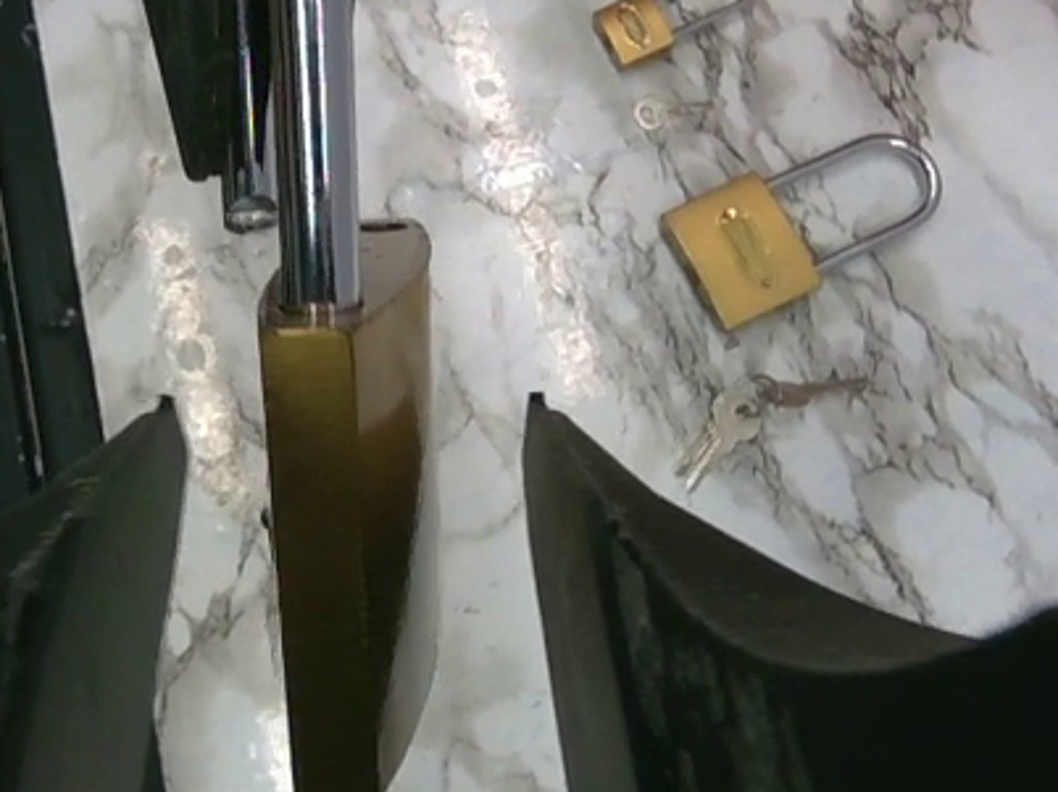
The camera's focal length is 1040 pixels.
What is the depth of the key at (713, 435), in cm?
44.2
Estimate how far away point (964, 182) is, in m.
0.442
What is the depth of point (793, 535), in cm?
41.7
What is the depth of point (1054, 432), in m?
0.415
